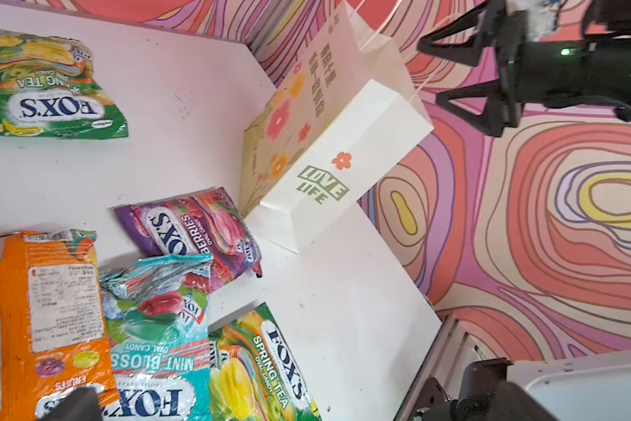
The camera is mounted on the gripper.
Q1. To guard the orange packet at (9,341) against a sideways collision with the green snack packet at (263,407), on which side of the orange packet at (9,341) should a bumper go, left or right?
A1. right

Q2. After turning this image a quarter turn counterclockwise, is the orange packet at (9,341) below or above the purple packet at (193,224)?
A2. below

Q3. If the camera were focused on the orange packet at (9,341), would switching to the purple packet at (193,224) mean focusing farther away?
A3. yes

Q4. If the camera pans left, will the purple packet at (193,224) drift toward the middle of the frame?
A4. yes

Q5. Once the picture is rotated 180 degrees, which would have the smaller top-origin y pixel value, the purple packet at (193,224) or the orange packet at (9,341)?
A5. the orange packet

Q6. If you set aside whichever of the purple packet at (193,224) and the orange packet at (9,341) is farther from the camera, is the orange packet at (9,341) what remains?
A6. yes

